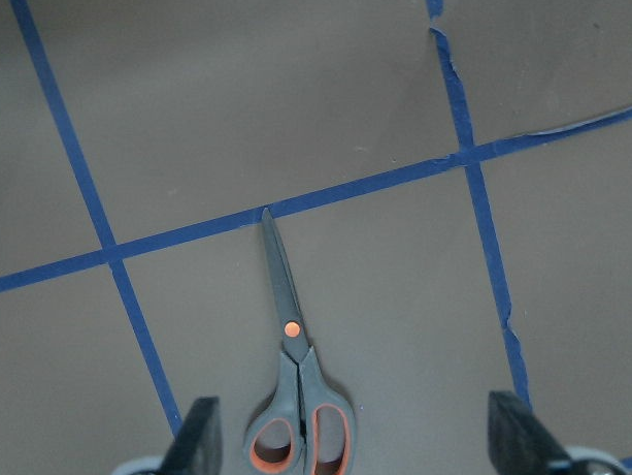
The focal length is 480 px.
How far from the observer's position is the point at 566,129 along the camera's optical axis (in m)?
0.288

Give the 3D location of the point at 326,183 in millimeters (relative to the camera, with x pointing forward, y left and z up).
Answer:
(300, -6, 34)

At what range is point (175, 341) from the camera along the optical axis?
325 millimetres

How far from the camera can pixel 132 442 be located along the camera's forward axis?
0.341 metres

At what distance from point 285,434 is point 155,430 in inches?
3.64

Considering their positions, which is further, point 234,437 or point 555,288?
point 234,437

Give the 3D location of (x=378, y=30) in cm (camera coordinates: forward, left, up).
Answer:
(28.1, -3.7, 12.1)

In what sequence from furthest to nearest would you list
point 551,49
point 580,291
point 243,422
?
point 243,422 > point 580,291 > point 551,49

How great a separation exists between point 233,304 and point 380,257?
0.102m

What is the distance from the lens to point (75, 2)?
0.284 meters

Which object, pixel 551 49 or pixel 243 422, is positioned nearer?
pixel 551 49

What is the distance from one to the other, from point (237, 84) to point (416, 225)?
140 mm

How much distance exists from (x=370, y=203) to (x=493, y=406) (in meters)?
0.174

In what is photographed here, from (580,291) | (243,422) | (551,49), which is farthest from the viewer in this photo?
(243,422)

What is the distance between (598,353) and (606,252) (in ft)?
0.224

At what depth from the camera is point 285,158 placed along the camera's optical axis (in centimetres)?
29.8

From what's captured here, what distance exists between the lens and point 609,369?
0.316 metres

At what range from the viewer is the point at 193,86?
29.1 cm

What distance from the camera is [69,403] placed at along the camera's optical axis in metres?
0.336

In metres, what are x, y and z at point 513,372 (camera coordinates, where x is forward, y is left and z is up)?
(0.320, -0.132, -0.090)

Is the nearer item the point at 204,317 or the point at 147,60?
the point at 147,60

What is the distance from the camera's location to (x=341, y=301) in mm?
315

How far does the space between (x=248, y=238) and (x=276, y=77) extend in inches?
3.95
